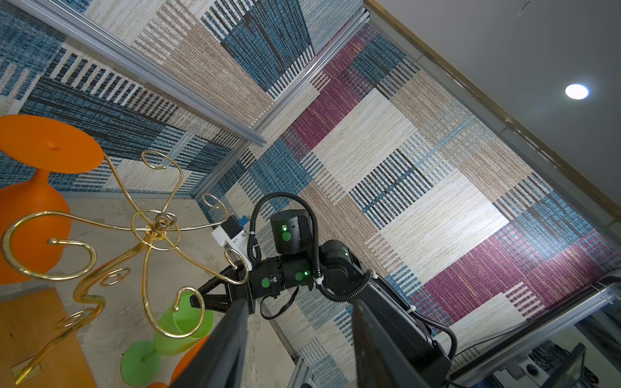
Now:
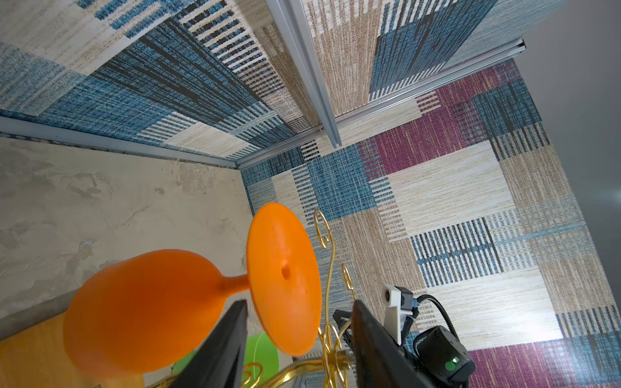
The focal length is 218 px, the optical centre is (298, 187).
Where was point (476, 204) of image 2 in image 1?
[387, 141]
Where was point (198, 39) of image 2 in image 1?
[73, 86]
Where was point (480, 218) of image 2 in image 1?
[395, 150]
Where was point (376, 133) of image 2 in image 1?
[292, 121]
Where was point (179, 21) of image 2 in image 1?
[50, 77]
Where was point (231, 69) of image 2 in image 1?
[118, 103]
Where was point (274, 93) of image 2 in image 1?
[175, 115]
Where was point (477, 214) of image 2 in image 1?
[391, 148]
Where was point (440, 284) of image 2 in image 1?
[388, 222]
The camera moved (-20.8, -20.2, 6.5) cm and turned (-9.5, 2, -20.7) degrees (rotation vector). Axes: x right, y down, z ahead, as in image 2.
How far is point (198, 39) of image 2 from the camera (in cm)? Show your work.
Same point in image 1: (73, 86)
Lens distortion: small, but non-square pixels can throw off triangulation
Depth by eye ≈ 29.2 cm
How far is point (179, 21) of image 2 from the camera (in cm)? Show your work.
Same point in image 1: (50, 77)
Lens distortion: small, but non-square pixels can throw off triangulation
Depth by eye ≈ 26.1 cm
